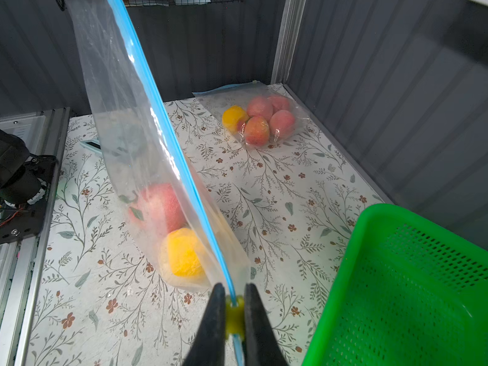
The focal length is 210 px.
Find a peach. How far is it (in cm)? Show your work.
Pixel: (257, 126)
Opposite edges: (256, 115), (256, 145)
Size in the image = 145 - 115 = 30 px
Physical size ≈ 7.7 cm
Distance from the camera = focal length * physical size / size in the image = 210 * 7.7 / 30 = 53.9 cm
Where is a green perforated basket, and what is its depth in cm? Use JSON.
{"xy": [428, 302], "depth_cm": 36.1}
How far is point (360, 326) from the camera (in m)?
0.337
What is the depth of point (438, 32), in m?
0.356
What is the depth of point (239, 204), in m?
0.468
